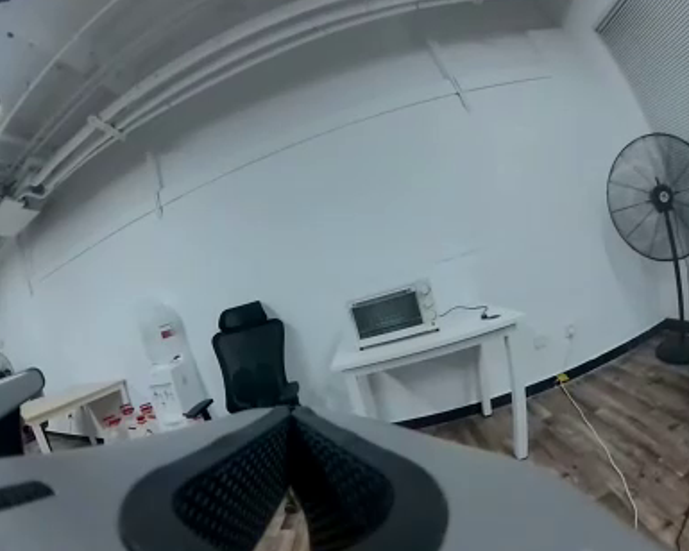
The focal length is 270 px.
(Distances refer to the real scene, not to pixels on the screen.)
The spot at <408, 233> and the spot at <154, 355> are 2011 millimetres apart.
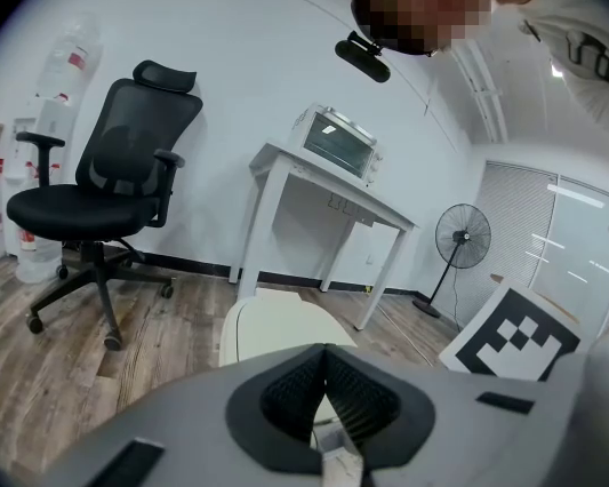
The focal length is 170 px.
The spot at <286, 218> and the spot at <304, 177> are 632 millimetres apart.
